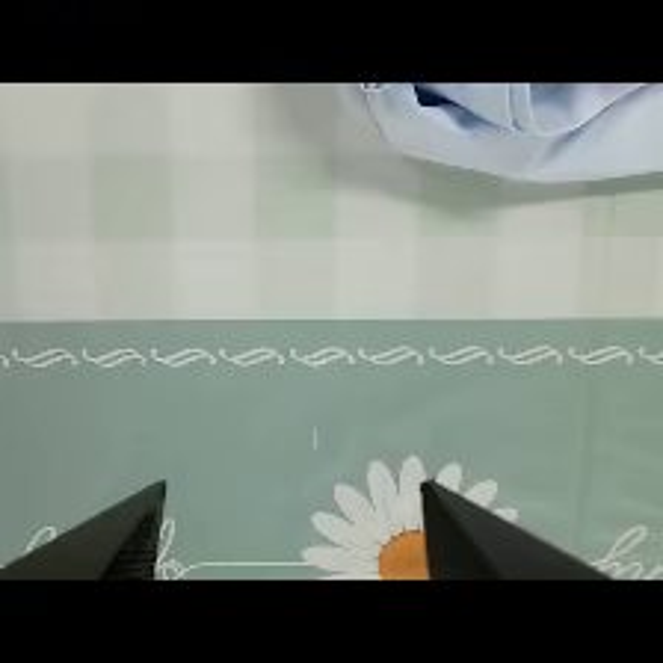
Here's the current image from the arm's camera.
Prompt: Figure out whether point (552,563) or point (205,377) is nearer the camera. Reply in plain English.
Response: Point (552,563), I think.

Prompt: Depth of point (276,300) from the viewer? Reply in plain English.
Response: It's roughly 14.0 inches from the lens.

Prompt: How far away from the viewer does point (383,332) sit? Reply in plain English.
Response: The camera is 14.1 inches from point (383,332).

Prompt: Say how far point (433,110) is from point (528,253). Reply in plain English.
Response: Around 3.4 inches, point to point.

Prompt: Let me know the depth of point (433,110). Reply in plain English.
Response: I'd estimate 13.0 inches.

